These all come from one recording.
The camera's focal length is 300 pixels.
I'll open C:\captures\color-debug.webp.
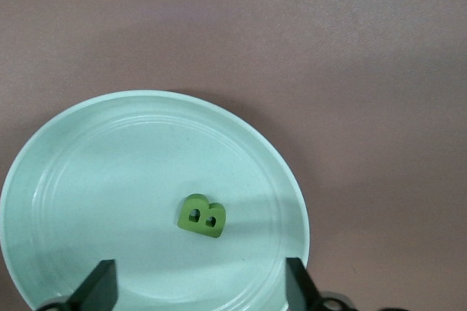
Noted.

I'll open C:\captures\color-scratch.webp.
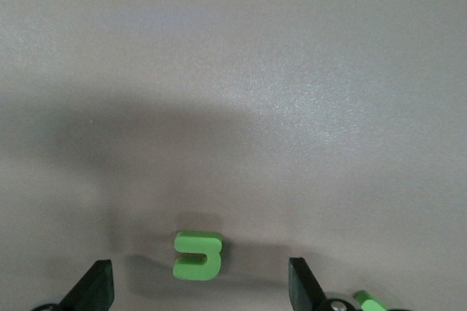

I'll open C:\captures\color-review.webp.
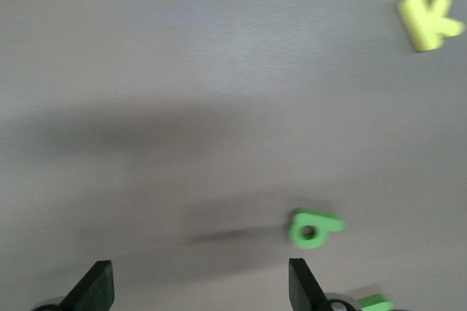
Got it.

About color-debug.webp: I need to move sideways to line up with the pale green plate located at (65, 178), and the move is nine centimetres left.
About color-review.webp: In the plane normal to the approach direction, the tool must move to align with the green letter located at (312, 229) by seven centimetres right and one centimetre up.
